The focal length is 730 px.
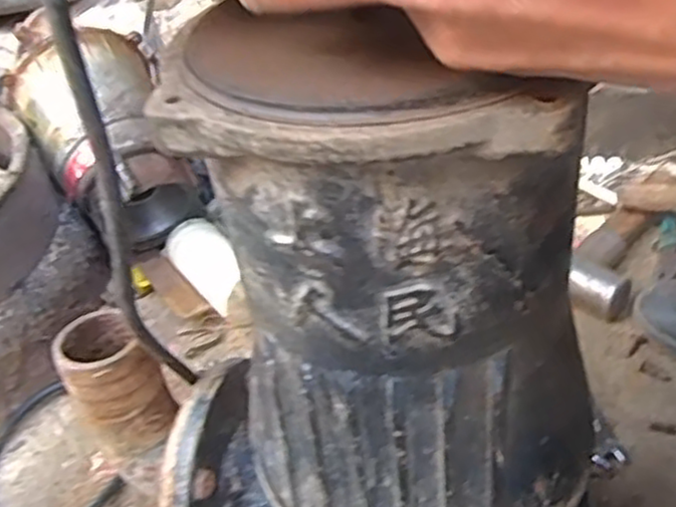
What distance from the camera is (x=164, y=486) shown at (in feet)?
1.253

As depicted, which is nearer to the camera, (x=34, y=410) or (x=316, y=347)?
(x=316, y=347)

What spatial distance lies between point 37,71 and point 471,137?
24.74 inches

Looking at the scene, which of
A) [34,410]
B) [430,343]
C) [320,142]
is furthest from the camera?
[34,410]

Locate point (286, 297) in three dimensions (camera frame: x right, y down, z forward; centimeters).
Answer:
(-1.7, 1.5, 24.2)

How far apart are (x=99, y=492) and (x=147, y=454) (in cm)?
17.1

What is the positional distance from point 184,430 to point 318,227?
21.8 centimetres

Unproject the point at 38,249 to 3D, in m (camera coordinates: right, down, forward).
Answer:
(-0.269, -0.003, 0.660)

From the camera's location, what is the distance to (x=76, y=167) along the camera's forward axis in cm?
67.4

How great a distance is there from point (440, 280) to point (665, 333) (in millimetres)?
417

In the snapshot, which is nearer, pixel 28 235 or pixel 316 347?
pixel 316 347

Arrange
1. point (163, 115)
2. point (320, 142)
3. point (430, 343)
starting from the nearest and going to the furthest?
point (320, 142) < point (163, 115) < point (430, 343)

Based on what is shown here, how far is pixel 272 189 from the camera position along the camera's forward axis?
0.213 metres

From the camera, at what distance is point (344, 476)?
0.281m

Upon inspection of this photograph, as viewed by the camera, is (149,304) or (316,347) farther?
(149,304)

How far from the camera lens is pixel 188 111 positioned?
0.206 m

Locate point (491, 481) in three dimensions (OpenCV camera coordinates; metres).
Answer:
(0.058, 0.087, 0.274)

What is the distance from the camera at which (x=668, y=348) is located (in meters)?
0.576

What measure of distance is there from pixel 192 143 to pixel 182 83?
0.023 metres

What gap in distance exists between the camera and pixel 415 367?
0.244m

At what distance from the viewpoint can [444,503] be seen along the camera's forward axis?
10.82 inches

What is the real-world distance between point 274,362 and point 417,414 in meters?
0.056

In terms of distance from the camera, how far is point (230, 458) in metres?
0.415
